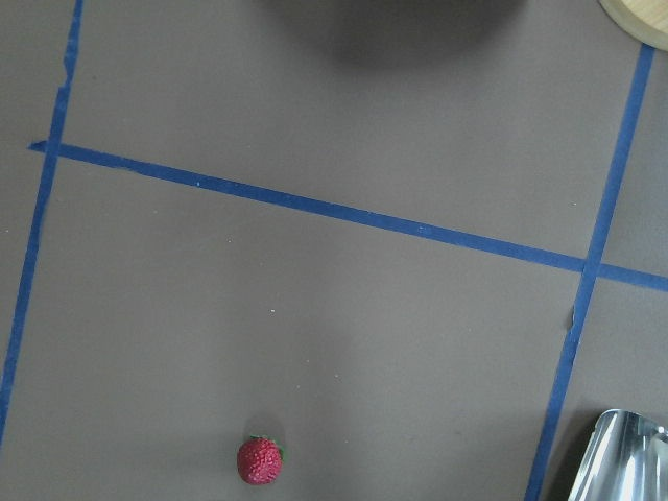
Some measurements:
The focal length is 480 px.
Operator: Where along the depth axis is the strawberry at <260, 459>, counting from the camera?
Robot: 13.2 inches
Operator: Checking: how far is the surface at <471, 407> from my camera right now?
Robot: 13.6 inches
Operator: If I'm looking through this camera, how far away is the surface at <498, 445>?
Robot: 13.7 inches
Operator: How far off is the surface at <259, 215> from the strawberry at <260, 459>?
Robot: 6.7 inches
Operator: Looking at this photo, what's the depth of the surface at <259, 215>?
Robot: 13.7 inches
